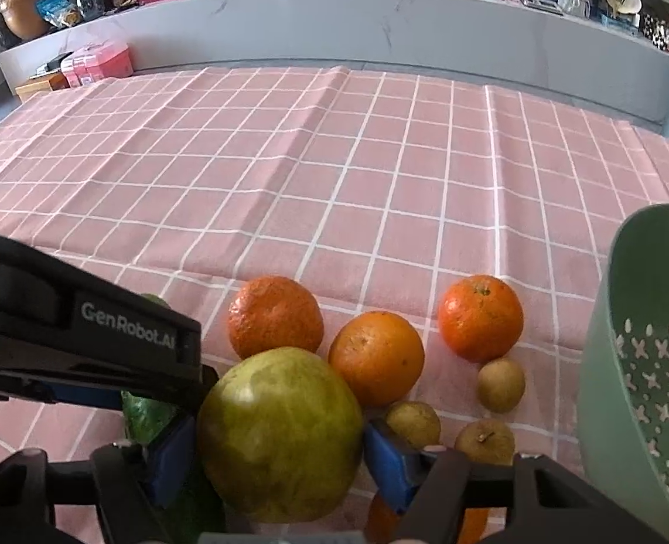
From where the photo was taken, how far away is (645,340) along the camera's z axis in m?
0.22

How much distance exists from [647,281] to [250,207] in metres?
0.26

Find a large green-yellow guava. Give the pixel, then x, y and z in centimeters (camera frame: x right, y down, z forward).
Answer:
[280,434], at (-1.5, 4.6, 11.9)

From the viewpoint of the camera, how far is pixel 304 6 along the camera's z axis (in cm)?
143.1

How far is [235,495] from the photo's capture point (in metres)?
0.12

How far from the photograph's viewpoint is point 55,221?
317 millimetres

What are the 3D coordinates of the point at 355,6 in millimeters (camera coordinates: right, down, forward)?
(104, -972, 1397)

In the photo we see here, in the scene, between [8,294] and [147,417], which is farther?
[147,417]

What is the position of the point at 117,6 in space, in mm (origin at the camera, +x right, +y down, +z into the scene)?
(-996, -1345, 1675)

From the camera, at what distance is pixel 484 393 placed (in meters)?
0.20

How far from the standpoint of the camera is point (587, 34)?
3.953 feet

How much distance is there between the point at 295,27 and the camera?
59.15 inches

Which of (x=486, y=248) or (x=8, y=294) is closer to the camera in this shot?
(x=8, y=294)

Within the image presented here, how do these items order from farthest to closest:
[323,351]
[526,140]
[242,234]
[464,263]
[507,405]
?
1. [526,140]
2. [242,234]
3. [464,263]
4. [323,351]
5. [507,405]

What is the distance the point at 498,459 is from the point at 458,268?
0.419 feet

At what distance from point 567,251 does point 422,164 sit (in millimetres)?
132

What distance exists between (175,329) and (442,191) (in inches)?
9.82

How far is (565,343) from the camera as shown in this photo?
0.22m
